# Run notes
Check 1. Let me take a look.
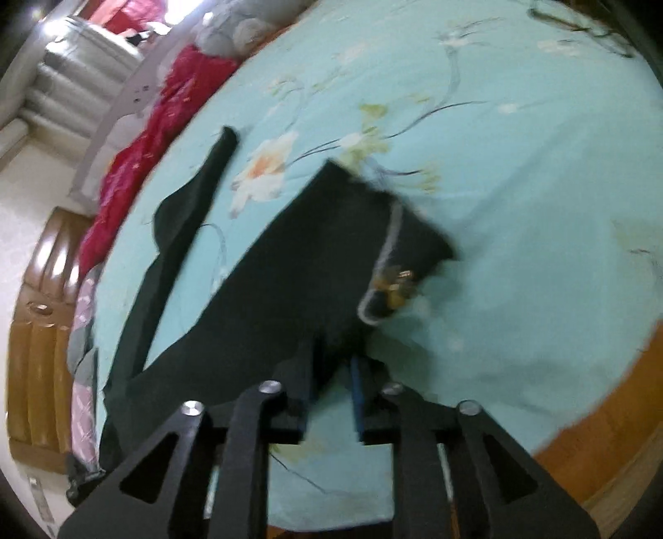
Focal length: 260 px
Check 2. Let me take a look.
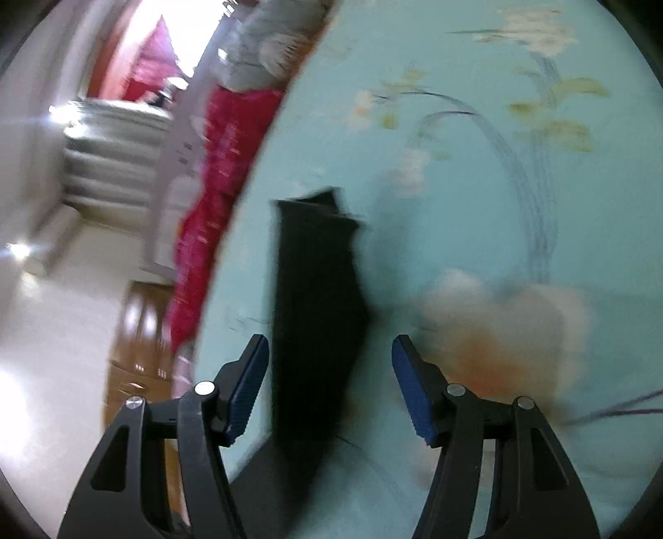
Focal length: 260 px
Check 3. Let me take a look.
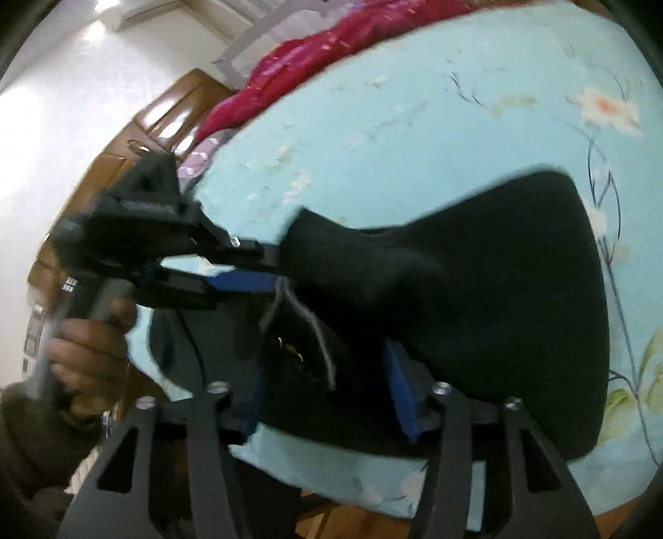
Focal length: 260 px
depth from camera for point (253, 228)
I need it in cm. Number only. 36.6
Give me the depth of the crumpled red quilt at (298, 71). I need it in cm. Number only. 75.1
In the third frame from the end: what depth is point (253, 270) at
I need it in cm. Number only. 16.4
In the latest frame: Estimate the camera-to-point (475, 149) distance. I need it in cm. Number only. 18.4
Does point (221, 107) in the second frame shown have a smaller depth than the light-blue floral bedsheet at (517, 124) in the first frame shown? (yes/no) no
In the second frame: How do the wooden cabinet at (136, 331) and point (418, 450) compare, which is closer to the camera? point (418, 450)
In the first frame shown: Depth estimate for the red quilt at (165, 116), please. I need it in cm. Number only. 67.6
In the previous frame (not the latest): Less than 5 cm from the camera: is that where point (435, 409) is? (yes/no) no
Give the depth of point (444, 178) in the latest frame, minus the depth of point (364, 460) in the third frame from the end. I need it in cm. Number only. 7.9
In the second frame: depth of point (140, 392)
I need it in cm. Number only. 111.3
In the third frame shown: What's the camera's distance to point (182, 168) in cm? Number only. 94.3
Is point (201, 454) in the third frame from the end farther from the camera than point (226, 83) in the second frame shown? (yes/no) no
